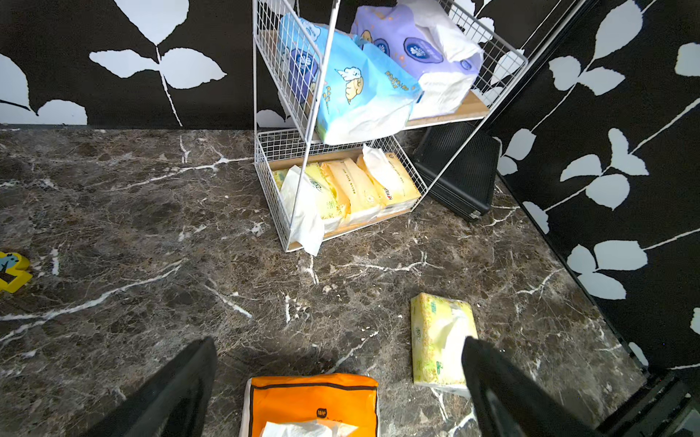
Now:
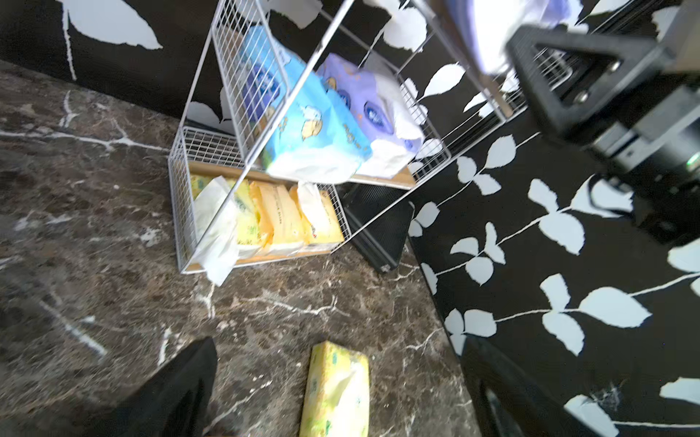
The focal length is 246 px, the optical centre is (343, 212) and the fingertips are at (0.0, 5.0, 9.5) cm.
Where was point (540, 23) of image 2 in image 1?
out of view
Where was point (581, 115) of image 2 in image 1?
out of view
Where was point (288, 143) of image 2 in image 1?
[336, 110]
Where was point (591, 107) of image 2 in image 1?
out of view
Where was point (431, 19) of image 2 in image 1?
out of view
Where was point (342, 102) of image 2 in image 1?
[380, 50]
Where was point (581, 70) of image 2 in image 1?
out of view
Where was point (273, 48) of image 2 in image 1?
[301, 27]
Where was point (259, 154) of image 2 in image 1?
[314, 128]
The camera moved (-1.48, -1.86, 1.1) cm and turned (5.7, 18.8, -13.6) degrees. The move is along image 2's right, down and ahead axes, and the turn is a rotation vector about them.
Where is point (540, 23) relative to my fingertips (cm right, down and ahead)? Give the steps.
In image 1: out of view, so can't triangulate
Depth ≈ 17.1 cm
Right of the camera ≈ 13.8 cm
Down from the camera ≈ -12.3 cm
Offset = (right, down, depth) − fingertips = (13.8, -12.3, 17.1) − (0.0, 5.0, 9.5) = (13.8, -17.3, 7.6) cm
Between the fingers? no
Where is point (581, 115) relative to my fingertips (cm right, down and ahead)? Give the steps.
In image 1: out of view, so can't triangulate
Depth ≈ 16.9 cm
Right of the camera ≈ 16.4 cm
Down from the camera ≈ -6.2 cm
Offset = (right, down, depth) − fingertips = (16.4, -6.2, 16.9) − (0.0, 5.0, 9.5) = (16.4, -11.2, 7.4) cm
Between the fingers? no
